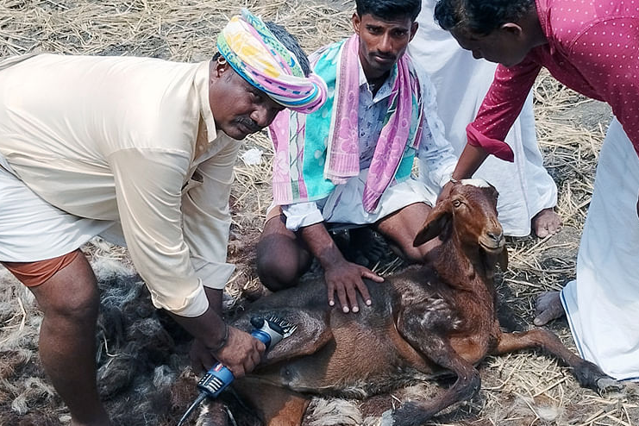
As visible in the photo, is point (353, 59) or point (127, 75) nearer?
point (127, 75)

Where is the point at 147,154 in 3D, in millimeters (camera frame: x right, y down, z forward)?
(-484, -167, 2824)

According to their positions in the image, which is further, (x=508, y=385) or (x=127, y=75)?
(x=508, y=385)

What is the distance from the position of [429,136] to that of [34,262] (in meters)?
1.71

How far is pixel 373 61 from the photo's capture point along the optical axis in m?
3.61

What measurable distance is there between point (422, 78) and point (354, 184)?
0.52 metres

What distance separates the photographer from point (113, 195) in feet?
10.5

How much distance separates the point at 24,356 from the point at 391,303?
147 centimetres

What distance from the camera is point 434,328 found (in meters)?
3.79

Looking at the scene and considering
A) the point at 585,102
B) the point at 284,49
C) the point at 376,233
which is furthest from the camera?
the point at 585,102

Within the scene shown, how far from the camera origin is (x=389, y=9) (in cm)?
345

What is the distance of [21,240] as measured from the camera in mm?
3160

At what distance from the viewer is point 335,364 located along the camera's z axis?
3761 millimetres

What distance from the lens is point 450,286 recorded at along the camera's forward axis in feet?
12.7

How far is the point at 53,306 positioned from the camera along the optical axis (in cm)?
321

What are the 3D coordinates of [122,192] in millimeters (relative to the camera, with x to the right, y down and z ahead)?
(-570, -63, 2932)

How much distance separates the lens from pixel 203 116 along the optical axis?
282 cm

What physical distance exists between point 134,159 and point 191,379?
1199 millimetres

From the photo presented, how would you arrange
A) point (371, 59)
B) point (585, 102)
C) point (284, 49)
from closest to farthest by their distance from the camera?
point (284, 49)
point (371, 59)
point (585, 102)

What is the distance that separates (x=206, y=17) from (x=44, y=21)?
1.09 m

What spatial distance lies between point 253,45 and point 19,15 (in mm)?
4641

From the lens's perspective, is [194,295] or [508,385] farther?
[508,385]

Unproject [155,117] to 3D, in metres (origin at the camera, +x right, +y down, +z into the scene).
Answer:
(-0.46, -0.27, 2.81)
